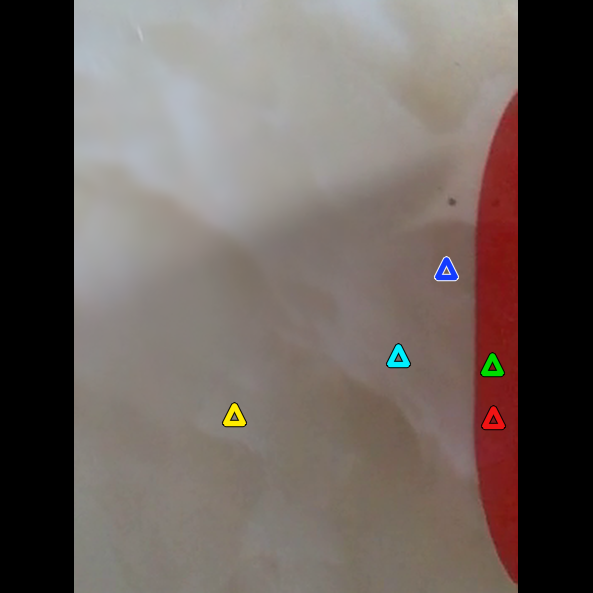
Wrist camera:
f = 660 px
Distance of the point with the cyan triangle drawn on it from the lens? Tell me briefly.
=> Roughly 4 inches from the viewpoint.
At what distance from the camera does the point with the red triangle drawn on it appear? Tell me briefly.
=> Roughly 4 inches.
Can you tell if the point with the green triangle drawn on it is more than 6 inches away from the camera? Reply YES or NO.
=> NO.
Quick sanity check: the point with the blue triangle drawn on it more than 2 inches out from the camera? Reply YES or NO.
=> YES.
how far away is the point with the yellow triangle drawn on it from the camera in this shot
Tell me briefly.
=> Around 4 inches.
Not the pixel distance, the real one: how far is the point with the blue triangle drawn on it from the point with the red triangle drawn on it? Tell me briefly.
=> It's about 1 inch.
